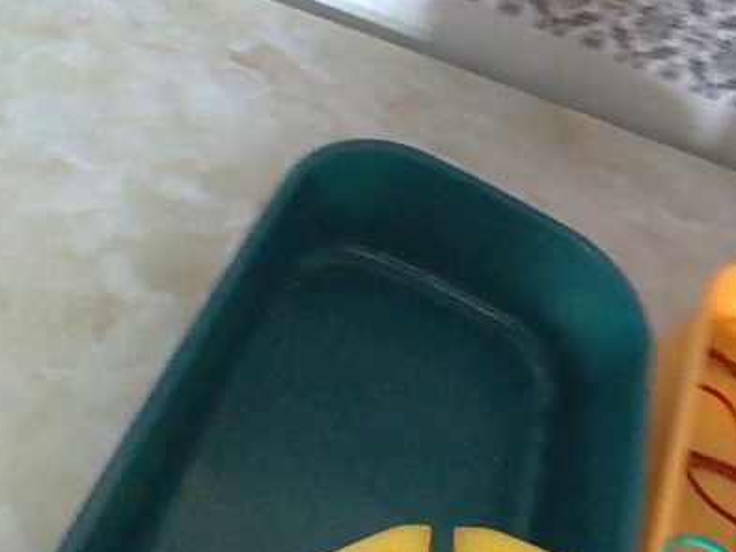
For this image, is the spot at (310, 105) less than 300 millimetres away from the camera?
No.
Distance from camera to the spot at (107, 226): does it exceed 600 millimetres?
No.
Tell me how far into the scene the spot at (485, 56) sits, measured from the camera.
479 millimetres.
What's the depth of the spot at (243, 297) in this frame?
271 millimetres.
